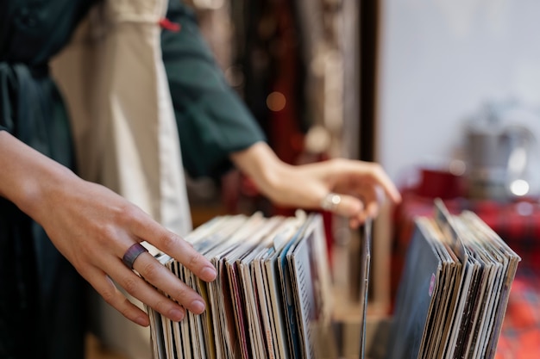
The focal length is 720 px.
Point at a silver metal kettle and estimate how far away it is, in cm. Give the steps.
Location: (501, 157)
Opposite edges: (486, 107), (511, 199)
Apparent size = √((511 - 486)² + (199 - 107)²) = 95 px
True size ≈ 21.0 cm
Distance = focal length × true size / apparent size = 720 × 21.0 / 95 = 159.2 cm
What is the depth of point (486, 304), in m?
0.793
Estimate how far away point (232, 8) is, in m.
2.251
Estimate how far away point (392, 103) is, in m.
1.890
